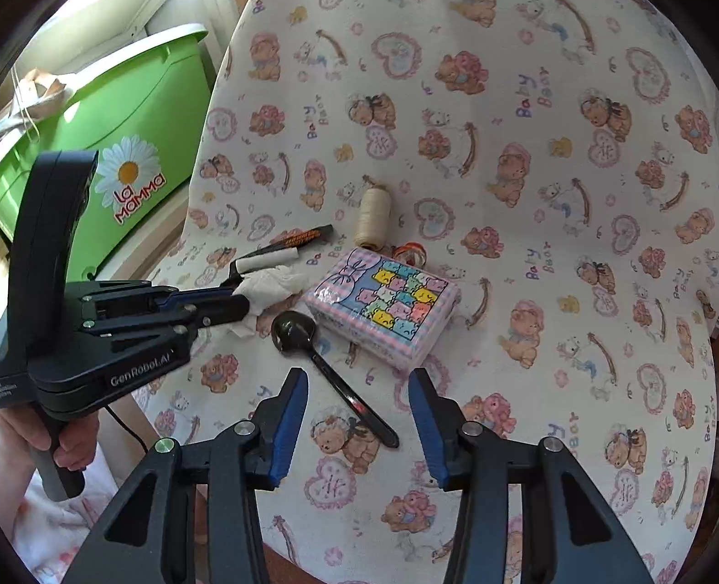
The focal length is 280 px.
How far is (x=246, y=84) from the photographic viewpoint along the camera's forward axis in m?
0.174

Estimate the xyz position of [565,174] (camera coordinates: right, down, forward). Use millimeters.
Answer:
(142, -83, 143)

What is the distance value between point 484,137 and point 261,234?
21.6cm

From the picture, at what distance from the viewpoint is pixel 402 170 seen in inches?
7.87

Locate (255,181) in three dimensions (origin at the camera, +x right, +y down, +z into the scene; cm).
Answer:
(-10.6, -11.4, 25.8)

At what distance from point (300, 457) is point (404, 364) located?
0.074 metres

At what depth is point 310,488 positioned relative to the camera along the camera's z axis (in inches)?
4.51

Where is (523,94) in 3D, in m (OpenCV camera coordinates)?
(0.101, -0.123, 0.119)

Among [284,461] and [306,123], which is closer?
[284,461]

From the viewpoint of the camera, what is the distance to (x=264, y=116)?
200 millimetres

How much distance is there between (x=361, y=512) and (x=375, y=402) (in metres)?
0.060

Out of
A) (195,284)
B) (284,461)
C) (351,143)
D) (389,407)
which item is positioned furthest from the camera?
(195,284)

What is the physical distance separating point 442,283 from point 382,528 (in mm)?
131

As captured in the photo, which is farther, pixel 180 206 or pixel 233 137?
pixel 180 206

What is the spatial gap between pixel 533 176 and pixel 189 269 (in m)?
0.320

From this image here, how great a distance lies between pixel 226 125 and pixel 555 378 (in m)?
0.314

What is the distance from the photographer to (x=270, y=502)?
4.34 inches

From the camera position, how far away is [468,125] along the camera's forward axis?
15.2cm

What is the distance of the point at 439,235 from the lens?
21.0 cm

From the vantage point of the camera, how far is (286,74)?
6.76 inches

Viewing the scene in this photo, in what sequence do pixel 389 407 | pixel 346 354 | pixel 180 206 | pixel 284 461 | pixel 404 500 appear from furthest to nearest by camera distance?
pixel 180 206 → pixel 346 354 → pixel 389 407 → pixel 404 500 → pixel 284 461

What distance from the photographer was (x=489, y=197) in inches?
7.17
